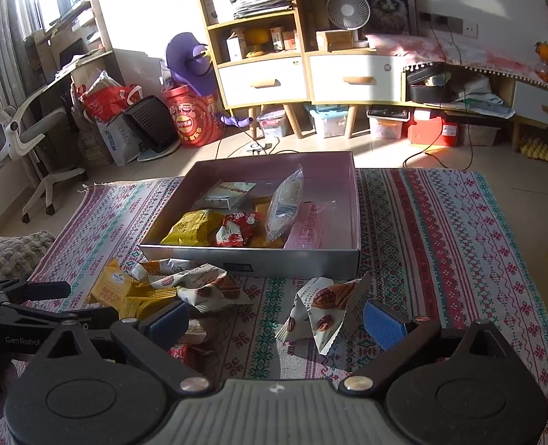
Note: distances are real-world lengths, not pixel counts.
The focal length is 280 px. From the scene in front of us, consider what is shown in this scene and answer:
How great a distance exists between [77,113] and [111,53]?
17.21 inches

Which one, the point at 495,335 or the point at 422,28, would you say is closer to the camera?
the point at 495,335

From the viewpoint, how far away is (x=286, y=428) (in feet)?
0.137

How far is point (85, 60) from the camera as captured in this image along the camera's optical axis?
1125 mm

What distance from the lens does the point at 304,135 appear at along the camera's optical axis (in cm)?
126.5

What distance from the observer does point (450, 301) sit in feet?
0.762

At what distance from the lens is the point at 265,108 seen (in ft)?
3.955

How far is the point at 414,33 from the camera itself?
938mm

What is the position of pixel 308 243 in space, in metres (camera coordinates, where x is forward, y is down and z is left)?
(0.284, 0.021, -0.035)

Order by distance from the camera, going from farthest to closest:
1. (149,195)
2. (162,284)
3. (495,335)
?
(149,195) > (162,284) > (495,335)

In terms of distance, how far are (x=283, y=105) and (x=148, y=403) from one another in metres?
1.241

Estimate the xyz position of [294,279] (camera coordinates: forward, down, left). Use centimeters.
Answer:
(29.0, 6.0, -2.2)

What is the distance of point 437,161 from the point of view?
964 millimetres

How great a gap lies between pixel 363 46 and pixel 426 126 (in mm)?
432

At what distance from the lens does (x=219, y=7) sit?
2.873ft

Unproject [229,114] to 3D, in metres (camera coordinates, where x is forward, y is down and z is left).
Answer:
(1.390, -0.574, 0.234)

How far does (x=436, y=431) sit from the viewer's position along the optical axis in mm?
34

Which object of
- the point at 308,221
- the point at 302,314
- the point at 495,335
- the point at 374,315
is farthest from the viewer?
the point at 308,221

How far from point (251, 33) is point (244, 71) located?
214 millimetres

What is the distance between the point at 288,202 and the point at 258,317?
0.441ft

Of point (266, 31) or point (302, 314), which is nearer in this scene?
point (302, 314)

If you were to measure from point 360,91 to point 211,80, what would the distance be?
2.261 feet

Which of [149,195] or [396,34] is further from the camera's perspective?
[396,34]
